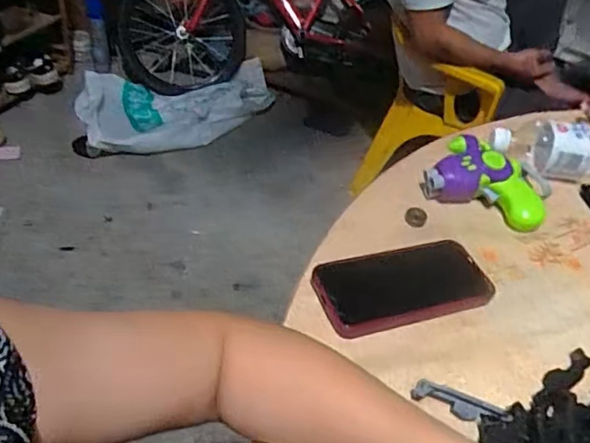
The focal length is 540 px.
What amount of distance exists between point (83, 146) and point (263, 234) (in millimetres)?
580

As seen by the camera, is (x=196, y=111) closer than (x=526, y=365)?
No

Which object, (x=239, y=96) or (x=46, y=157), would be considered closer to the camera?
(x=46, y=157)

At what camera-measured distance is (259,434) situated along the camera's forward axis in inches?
14.59

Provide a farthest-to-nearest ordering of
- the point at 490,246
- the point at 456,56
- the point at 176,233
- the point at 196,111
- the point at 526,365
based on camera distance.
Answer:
the point at 196,111
the point at 176,233
the point at 456,56
the point at 490,246
the point at 526,365

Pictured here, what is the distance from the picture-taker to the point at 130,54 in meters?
1.876

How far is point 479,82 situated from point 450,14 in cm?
17.7

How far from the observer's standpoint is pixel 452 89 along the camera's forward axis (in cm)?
137.8

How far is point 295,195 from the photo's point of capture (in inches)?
65.32

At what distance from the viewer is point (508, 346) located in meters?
0.465

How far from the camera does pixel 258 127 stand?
1.806 metres

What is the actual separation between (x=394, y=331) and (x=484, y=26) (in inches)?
43.88

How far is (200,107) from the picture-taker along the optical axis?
179.7 cm

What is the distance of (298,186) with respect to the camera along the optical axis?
5.539 ft

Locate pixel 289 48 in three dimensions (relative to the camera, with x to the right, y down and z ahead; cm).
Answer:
(-2.0, -60.6, 190.8)

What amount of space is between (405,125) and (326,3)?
2.005ft

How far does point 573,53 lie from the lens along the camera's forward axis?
2.415 metres

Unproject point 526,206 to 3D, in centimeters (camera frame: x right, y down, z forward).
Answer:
(24.5, -1.6, 57.4)

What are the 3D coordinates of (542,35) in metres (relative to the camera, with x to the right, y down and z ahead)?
(0.748, -0.560, 1.639)

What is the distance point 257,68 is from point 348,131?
0.394 meters

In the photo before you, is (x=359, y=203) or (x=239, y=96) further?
(x=239, y=96)

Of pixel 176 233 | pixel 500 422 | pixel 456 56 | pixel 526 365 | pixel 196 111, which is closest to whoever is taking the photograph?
pixel 500 422

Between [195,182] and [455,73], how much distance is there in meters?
0.813
